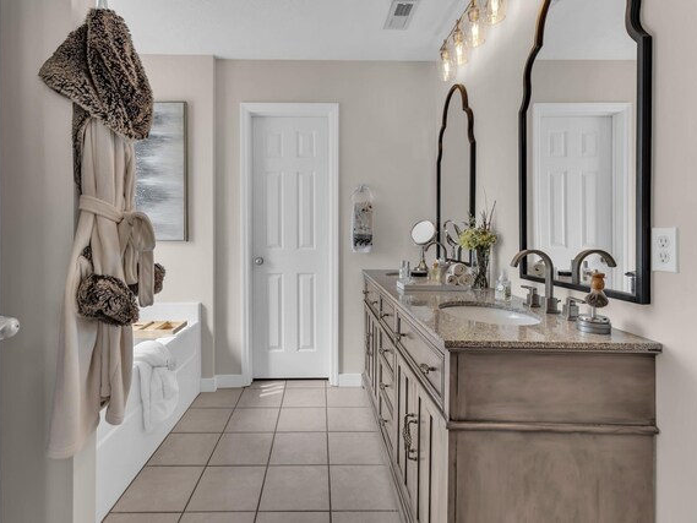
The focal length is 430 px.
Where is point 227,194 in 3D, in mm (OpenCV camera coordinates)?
(-935, -518, 3302)

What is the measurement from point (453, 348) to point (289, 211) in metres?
2.52

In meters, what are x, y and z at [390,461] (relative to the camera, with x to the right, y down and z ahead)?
(0.19, 0.93, 2.01)

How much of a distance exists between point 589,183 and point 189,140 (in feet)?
9.03

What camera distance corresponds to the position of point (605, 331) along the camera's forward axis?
3.93 ft

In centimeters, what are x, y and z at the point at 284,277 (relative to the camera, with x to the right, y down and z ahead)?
(-51, 13, 346)

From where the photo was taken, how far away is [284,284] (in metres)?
3.46

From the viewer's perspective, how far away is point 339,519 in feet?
5.81

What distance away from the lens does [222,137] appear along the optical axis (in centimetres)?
329

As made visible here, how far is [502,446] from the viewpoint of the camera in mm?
1111

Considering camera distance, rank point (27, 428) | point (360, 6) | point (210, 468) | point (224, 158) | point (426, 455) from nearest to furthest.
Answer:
point (27, 428)
point (426, 455)
point (210, 468)
point (360, 6)
point (224, 158)

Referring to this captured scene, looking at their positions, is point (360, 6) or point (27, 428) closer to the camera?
point (27, 428)

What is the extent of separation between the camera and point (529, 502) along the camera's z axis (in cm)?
111

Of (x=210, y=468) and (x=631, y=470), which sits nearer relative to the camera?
(x=631, y=470)

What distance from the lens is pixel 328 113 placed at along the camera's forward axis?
3.36m

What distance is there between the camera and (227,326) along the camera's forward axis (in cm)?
334

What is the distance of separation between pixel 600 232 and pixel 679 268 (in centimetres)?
32

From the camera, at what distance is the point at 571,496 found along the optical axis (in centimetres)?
111

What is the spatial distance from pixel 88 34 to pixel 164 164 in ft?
7.12

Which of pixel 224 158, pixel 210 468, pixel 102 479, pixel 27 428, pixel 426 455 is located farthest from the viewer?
pixel 224 158

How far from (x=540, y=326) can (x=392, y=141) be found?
2.37m

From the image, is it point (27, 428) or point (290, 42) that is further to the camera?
point (290, 42)

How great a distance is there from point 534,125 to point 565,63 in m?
0.27
